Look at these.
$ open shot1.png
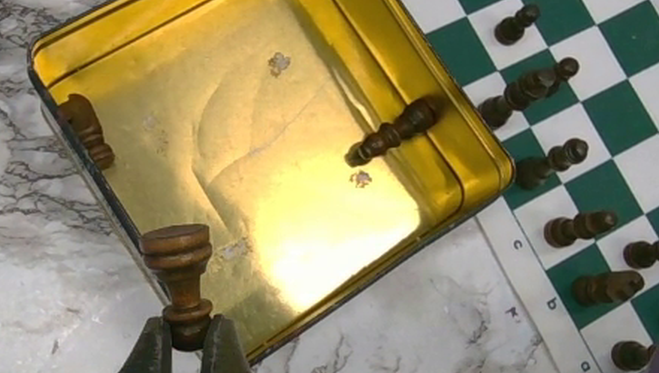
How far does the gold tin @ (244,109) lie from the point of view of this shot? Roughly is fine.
14 inches
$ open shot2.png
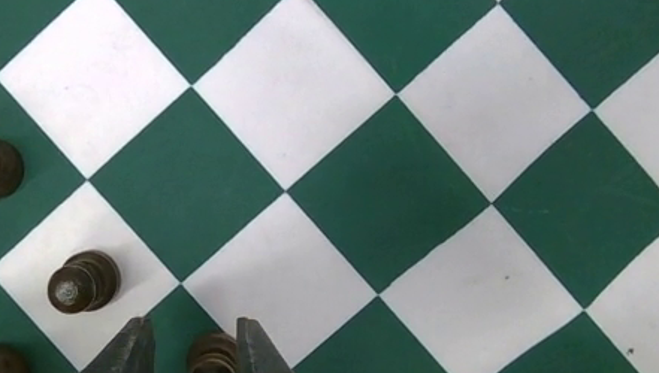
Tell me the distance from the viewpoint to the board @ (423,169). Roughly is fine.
7 inches
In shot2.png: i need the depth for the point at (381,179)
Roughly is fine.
7 inches
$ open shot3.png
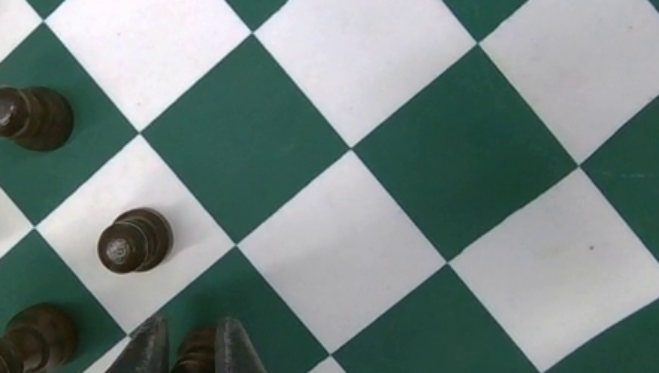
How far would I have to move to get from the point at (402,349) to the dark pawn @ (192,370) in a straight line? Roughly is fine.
2 inches
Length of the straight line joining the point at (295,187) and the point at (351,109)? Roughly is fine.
1 inch
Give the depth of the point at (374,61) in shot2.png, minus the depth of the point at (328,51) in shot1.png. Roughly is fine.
-8 inches
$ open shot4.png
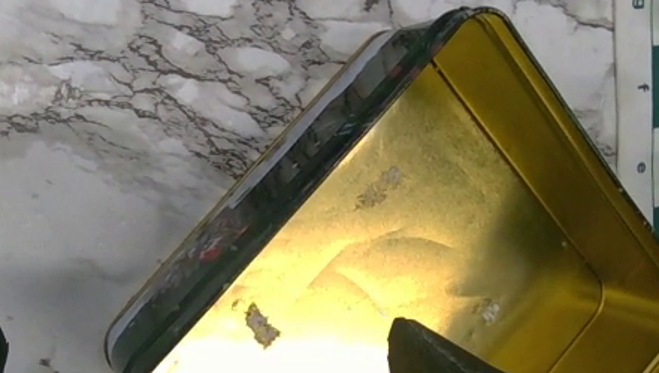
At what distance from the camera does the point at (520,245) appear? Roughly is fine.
12 inches
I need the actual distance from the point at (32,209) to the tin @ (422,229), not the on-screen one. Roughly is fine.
6 inches
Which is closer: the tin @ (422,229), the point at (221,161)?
the point at (221,161)
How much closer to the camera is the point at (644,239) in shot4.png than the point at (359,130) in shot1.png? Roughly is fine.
4 inches
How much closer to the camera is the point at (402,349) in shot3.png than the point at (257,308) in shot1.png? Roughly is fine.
6 inches
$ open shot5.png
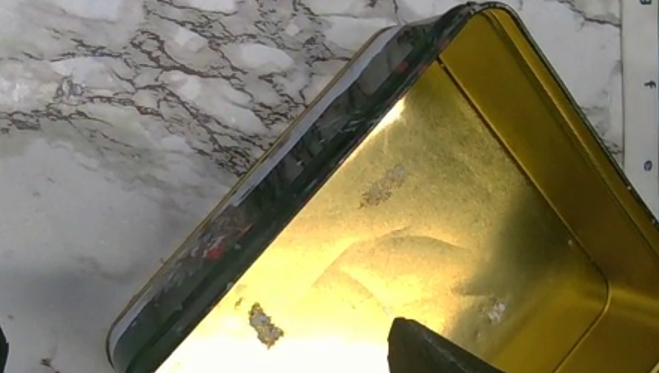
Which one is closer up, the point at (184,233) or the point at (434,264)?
the point at (184,233)
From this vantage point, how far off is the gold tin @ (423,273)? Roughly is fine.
11 inches
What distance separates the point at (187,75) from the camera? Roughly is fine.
9 inches
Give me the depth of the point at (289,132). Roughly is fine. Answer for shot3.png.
6 inches
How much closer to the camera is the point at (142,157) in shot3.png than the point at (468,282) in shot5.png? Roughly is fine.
5 inches
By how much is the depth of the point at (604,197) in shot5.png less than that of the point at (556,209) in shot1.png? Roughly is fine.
5 inches
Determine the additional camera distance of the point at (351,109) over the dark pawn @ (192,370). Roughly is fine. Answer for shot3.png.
1 inch
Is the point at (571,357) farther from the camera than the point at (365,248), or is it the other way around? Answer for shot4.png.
the point at (571,357)
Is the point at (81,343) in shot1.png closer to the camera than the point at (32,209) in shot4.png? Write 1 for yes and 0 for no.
0
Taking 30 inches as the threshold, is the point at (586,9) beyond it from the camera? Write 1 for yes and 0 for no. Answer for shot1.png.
0
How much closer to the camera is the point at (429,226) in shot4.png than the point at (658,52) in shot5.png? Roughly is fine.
2 inches
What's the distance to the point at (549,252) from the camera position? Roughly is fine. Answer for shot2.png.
7 inches
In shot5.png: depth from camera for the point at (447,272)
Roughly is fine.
11 inches
